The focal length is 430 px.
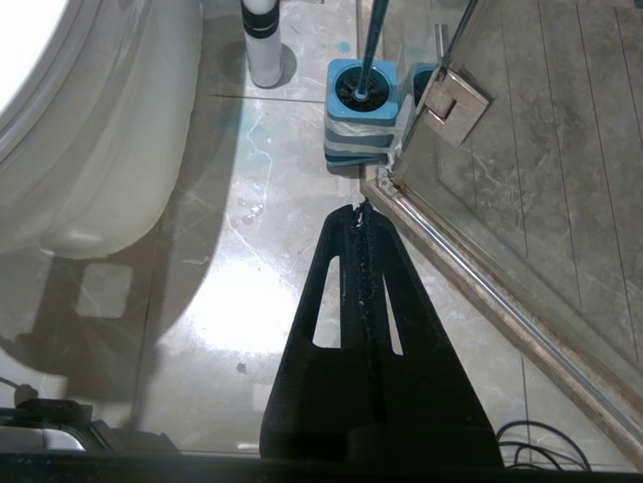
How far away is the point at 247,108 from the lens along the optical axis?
763 mm

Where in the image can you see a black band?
(263, 21)

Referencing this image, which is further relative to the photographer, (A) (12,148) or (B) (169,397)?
(B) (169,397)

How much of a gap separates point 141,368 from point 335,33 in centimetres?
67.9

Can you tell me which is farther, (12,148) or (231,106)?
(231,106)

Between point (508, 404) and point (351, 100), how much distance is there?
47.7 cm

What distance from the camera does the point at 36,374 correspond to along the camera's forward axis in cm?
61.6

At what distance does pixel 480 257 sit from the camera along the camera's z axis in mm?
613

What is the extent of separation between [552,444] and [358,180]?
1.568 feet

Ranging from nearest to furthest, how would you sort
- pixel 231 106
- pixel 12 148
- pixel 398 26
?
pixel 12 148, pixel 398 26, pixel 231 106

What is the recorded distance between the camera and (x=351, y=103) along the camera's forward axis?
0.576 metres

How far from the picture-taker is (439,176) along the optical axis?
0.568 meters

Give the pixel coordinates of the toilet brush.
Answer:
(376, 27)

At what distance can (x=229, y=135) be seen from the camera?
0.745 metres

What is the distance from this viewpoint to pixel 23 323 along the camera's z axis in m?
0.638

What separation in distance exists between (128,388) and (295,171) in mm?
419

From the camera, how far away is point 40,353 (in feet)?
2.052

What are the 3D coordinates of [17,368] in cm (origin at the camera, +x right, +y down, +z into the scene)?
(-44.9, 18.7, 61.8)

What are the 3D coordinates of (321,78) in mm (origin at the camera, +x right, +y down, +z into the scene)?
(-1, -298, 785)
